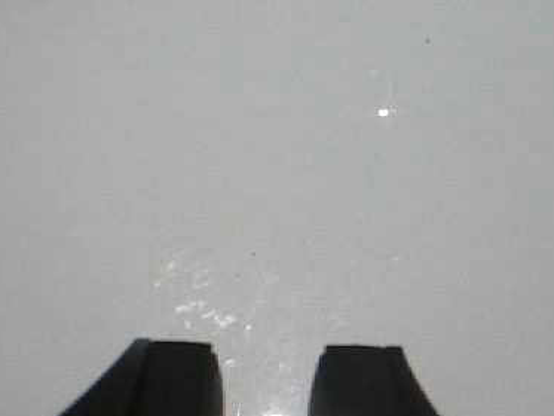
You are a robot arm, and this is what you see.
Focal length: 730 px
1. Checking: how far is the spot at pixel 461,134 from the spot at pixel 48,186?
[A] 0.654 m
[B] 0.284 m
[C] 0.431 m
[B] 0.284 m
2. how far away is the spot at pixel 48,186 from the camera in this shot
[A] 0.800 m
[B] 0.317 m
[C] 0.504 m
[C] 0.504 m
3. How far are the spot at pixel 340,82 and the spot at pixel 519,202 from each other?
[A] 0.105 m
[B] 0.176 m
[B] 0.176 m
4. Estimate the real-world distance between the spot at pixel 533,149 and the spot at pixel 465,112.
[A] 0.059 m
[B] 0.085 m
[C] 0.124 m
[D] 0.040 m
[A] 0.059 m
